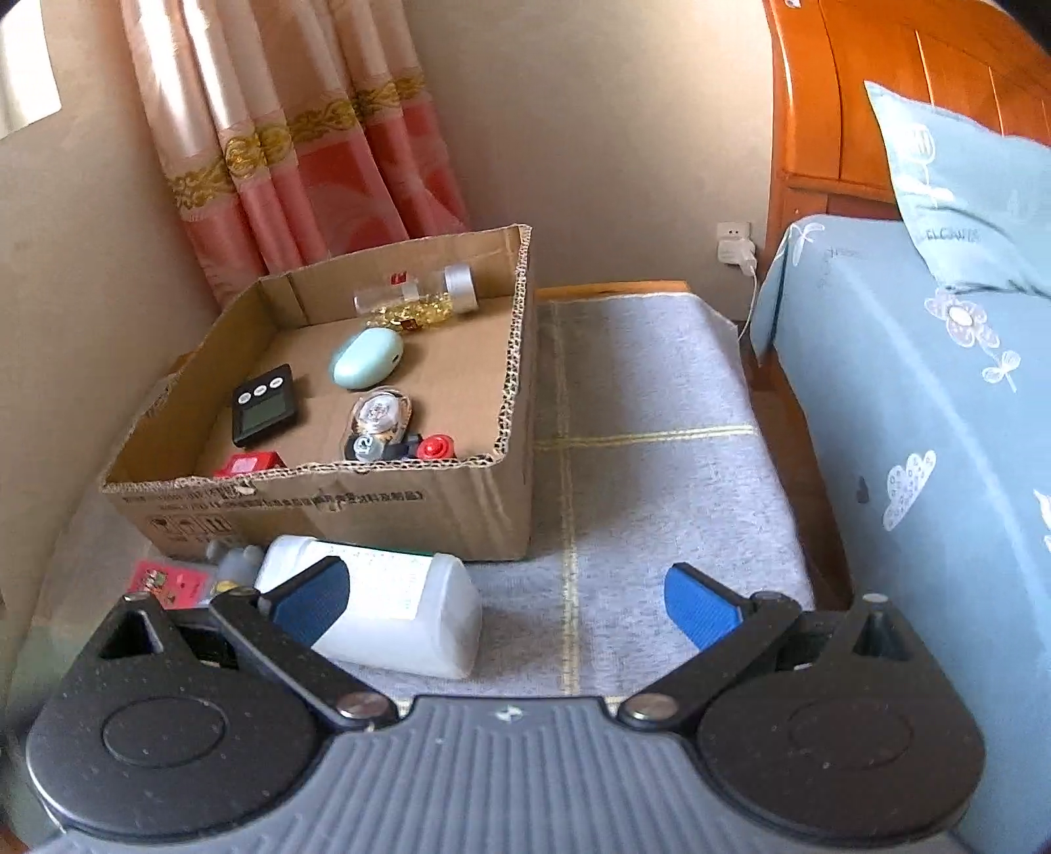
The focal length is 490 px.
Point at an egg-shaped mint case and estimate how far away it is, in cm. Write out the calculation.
Location: (367, 357)
Opposite edges: (334, 382), (400, 335)
Apparent size = sqrt((400 - 334)^2 + (382 - 335)^2) = 81 px
Physical size: about 5.8 cm
Depth = focal length * physical size / apparent size = 490 * 5.8 / 81 = 35.1 cm
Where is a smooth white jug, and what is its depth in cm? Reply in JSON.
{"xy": [387, 605], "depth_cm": 16.6}
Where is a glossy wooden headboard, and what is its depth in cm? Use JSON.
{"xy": [854, 119], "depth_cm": 56.5}
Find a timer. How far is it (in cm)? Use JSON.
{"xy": [262, 403], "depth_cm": 32.0}
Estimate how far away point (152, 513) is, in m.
0.225
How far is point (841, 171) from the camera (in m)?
0.646
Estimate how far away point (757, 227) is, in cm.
94.8
